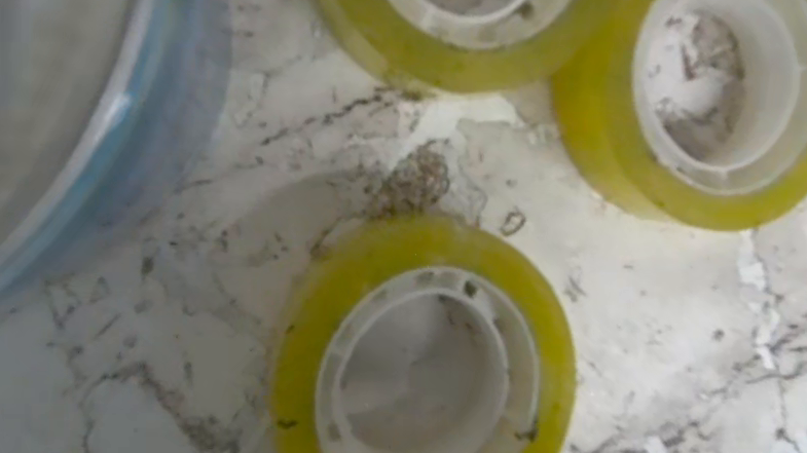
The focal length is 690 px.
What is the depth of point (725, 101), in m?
0.131
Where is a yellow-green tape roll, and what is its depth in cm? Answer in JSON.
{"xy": [424, 384], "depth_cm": 12.3}
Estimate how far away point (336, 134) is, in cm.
11.8
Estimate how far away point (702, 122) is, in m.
0.131
